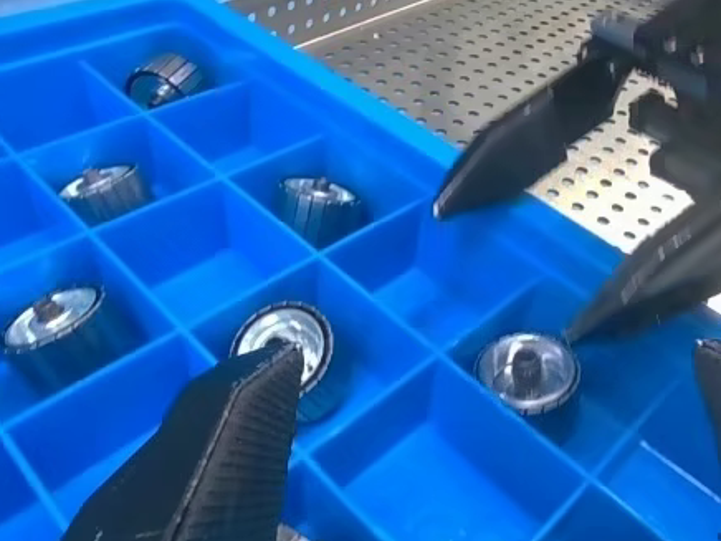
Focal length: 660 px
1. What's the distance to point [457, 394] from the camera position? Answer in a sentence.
The camera's distance to point [457, 394] comes out to 19.8 cm.
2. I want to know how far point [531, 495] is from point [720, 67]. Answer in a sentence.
The distance of point [531, 495] from point [720, 67] is about 13.4 cm.
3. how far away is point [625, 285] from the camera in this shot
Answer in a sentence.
In this image, the depth of point [625, 285] is roughly 16.7 cm.
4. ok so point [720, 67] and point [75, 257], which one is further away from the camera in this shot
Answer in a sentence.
For point [720, 67] versus point [75, 257], the deeper object is point [75, 257].
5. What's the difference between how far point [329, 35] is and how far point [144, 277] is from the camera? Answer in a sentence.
Along the optical axis, point [329, 35] is offset behind point [144, 277] by 21.5 cm.
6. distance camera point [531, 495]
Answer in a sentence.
Point [531, 495] appears at a camera distance of 18.8 cm.
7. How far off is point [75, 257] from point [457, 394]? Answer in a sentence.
The distance from point [457, 394] to point [75, 257] is 13.7 cm.
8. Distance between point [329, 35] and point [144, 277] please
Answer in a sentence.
Going straight from point [329, 35] to point [144, 277] covers 27.8 cm.
